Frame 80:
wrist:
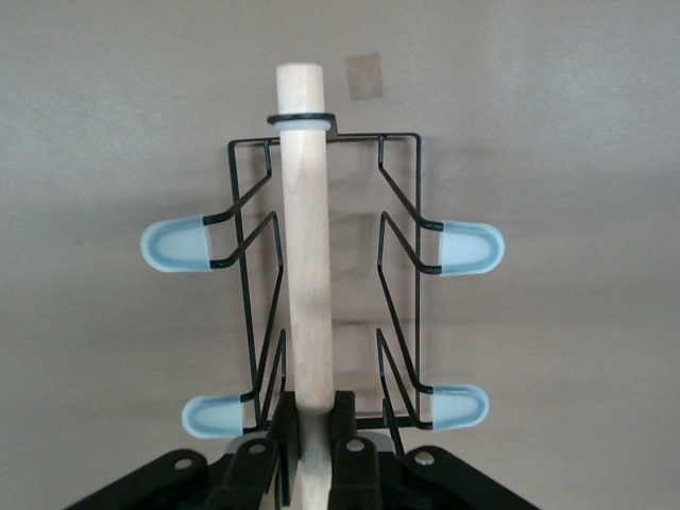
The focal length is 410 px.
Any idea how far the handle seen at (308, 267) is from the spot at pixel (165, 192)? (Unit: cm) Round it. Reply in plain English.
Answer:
The segment joining the handle seen at (308, 267) and the spot at pixel (165, 192) has a length of 23 centimetres.
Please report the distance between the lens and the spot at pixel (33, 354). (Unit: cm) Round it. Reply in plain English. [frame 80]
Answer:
The distance from the camera to the spot at pixel (33, 354) is 35 centimetres.
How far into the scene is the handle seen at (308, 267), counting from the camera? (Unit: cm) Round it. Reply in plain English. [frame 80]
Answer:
The handle seen at (308, 267) sits 13 centimetres from the camera.
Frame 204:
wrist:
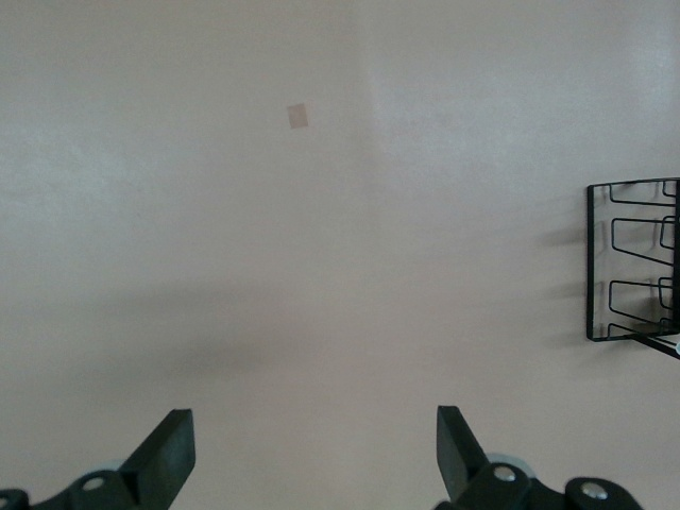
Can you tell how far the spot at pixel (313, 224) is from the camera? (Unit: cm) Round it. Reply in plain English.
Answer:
From the viewpoint of this photo, the spot at pixel (313, 224) is 57 centimetres away.
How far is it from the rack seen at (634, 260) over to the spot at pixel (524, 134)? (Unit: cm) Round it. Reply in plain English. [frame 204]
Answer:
The straight-line distance between the rack seen at (634, 260) and the spot at pixel (524, 134) is 25 centimetres.
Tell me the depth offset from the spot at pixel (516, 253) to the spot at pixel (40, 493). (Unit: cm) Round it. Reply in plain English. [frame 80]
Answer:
Measured from the camera, the spot at pixel (40, 493) sits behind the spot at pixel (516, 253) by 6 centimetres.
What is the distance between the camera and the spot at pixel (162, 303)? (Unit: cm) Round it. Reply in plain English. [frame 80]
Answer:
Measured from the camera, the spot at pixel (162, 303) is 33 centimetres away.
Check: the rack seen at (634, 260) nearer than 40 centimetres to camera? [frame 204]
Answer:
No.
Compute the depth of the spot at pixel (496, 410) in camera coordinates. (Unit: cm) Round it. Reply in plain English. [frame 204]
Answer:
The depth of the spot at pixel (496, 410) is 61 centimetres.
